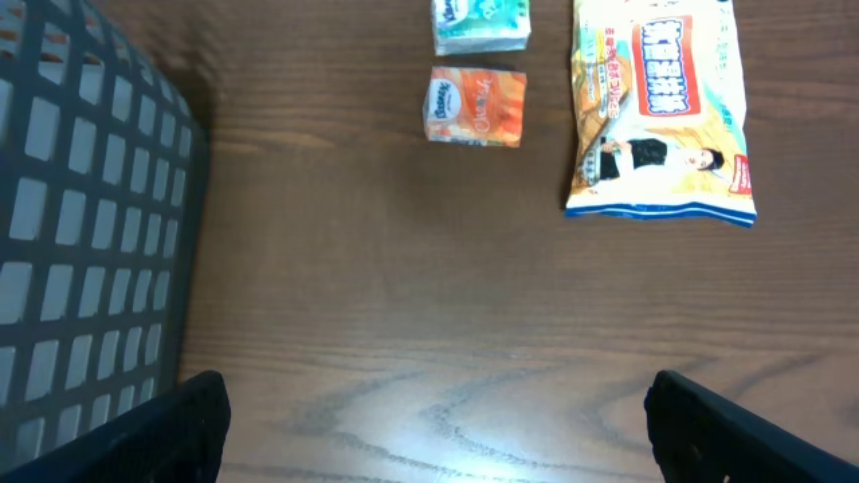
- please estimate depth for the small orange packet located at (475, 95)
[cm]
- about 32.8 cm
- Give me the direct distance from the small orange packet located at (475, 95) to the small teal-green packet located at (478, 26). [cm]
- about 5.6 cm
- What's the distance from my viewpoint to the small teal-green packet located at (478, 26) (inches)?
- about 13.1 in
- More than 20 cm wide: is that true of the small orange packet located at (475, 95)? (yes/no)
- no
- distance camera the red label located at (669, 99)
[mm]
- about 310 mm
